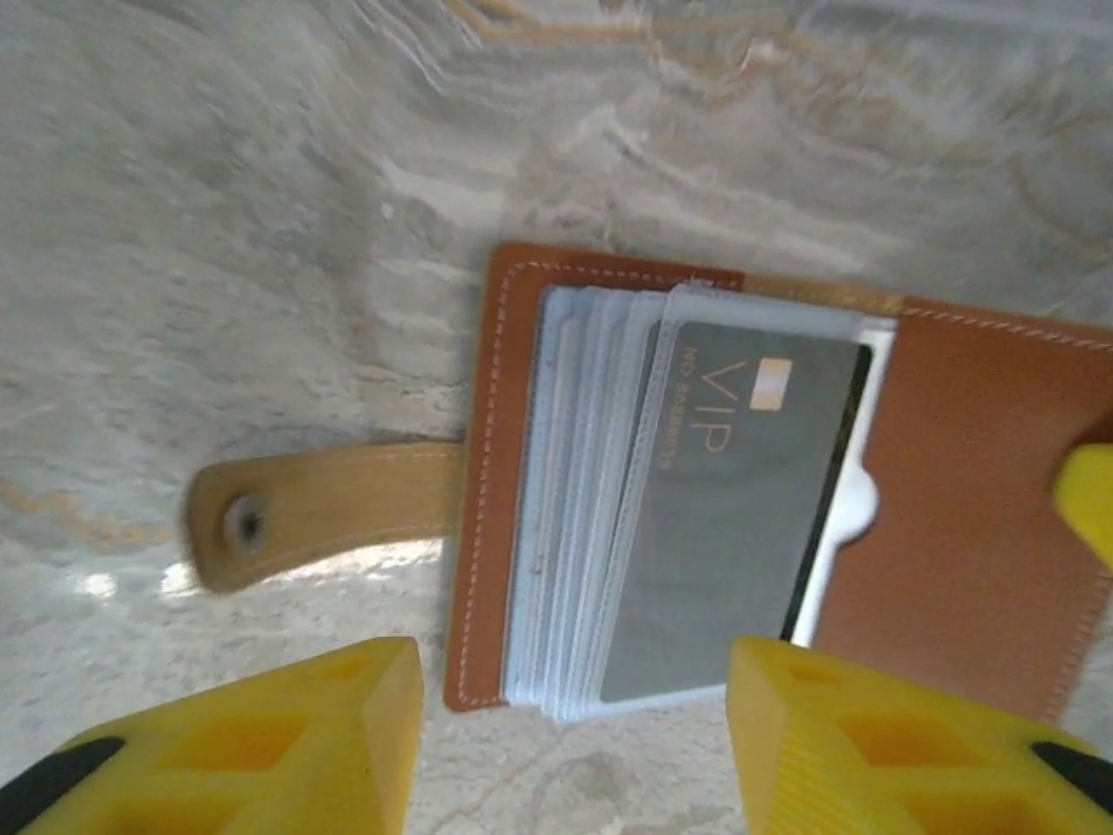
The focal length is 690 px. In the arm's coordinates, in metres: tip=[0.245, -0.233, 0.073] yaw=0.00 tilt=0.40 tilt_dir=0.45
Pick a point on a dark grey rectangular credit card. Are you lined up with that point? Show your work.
Dark grey rectangular credit card: pixel (738, 505)
Where the gripper would land: (479, 518)
Gap right in the picture: about 0.057 m
Gap up in the picture: about -0.002 m
Picture right, in the arm's axes = (cos(yaw), sin(yaw)) = (cos(0.00), sin(0.00)) = (1.000, 0.000)
Picture up, in the arm's axes = (-sin(yaw), cos(yaw)) = (0.000, 1.000)
Move = gap right * picture right + gap up * picture up = 0.057 * (1.000, 0.000) + (-0.002) * (0.000, 1.000) = (0.057, -0.002) m
Goal = tip + move = (0.245, -0.233) + (0.057, -0.002) = (0.302, -0.235) m
Distance to move = sqrt(0.057^2 + (-0.002)^2) = 0.057 m
Lined up (within 0.02 m)? 0.057 >= 0.02, so no
